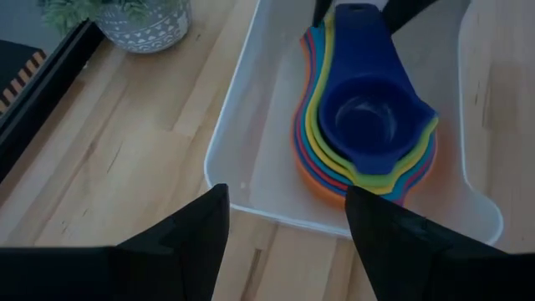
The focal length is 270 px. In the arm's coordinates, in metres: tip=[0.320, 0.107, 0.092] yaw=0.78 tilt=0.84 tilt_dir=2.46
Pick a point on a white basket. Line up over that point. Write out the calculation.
White basket: pixel (249, 163)
Going straight down, the gripper lands at: (300, 240)
Gap right in the image: about -0.037 m
Gap up in the image: about 0.059 m
Image right, in the arm's axes = (cos(yaw), sin(yaw)) = (cos(0.78), sin(0.78)) = (0.711, 0.703)
Image up, in the arm's axes = (-sin(yaw), cos(yaw)) = (-0.703, 0.711)
Move = gap right * image right + gap up * image up = -0.037 * (0.711, 0.703) + 0.059 * (-0.703, 0.711) = (-0.068, 0.016) m
Target = tip + move = (0.320, 0.107) + (-0.068, 0.016) = (0.252, 0.123) m
Distance to move = sqrt((-0.068)^2 + 0.016^2) = 0.070 m
Lined up before the move (within 0.02 m)? 0.070 >= 0.02, so no
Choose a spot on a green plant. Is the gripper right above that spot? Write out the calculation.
Green plant: pixel (65, 12)
Going straight down, the gripper lands at: (300, 240)
Gap right in the image: about -0.158 m
Gap up in the image: about 0.148 m
Image right, in the arm's axes = (cos(yaw), sin(yaw)) = (cos(0.78), sin(0.78)) = (0.711, 0.703)
Image up, in the arm's axes = (-sin(yaw), cos(yaw)) = (-0.703, 0.711)
Move = gap right * image right + gap up * image up = -0.158 * (0.711, 0.703) + 0.148 * (-0.703, 0.711) = (-0.216, -0.006) m
Target = tip + move = (0.320, 0.107) + (-0.216, -0.006) = (0.104, 0.101) m
Distance to move = sqrt((-0.216)^2 + (-0.006)^2) = 0.216 m
Lined up (within 0.02 m)? 0.216 >= 0.02, so no
